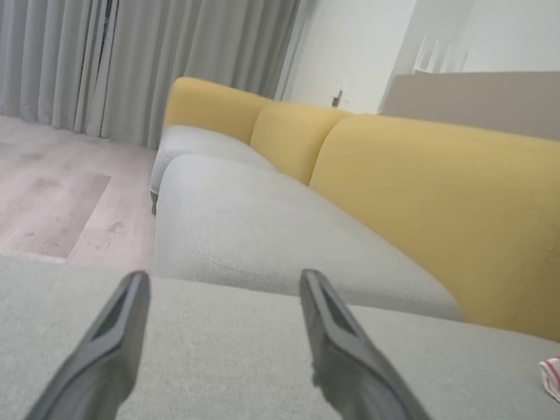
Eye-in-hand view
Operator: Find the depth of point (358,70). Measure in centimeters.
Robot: 229.0 cm
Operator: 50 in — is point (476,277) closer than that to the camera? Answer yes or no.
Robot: yes
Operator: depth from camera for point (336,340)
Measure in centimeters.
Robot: 8.1 cm
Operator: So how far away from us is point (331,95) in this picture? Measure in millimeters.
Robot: 2557 mm
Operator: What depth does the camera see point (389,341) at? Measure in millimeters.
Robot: 429 mm
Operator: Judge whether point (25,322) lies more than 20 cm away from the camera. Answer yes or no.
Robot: yes
